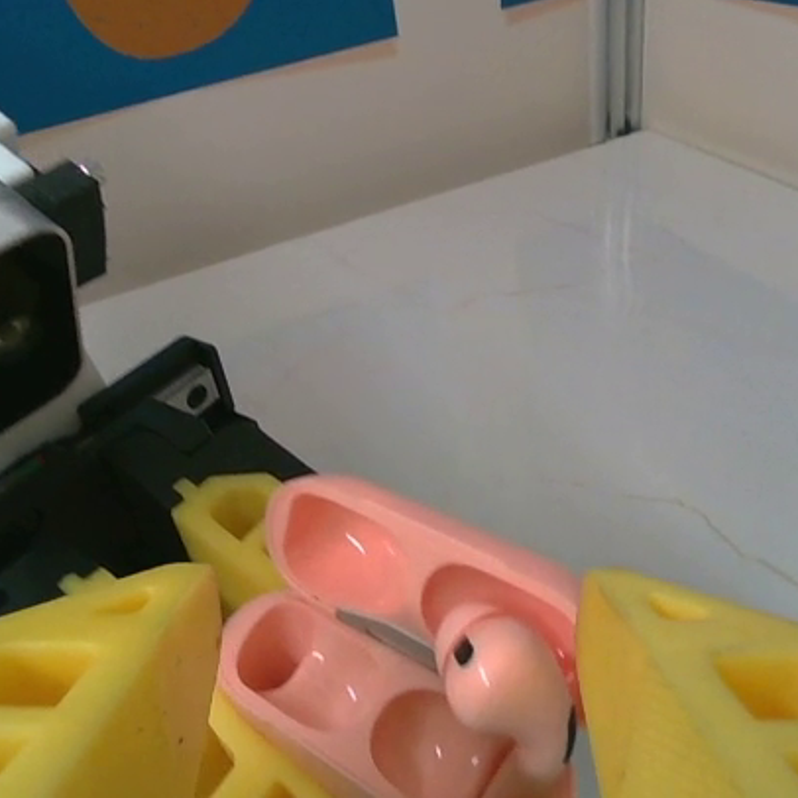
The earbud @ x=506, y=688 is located 2cm from the end effector's fingertips.
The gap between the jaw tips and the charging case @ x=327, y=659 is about 3cm.
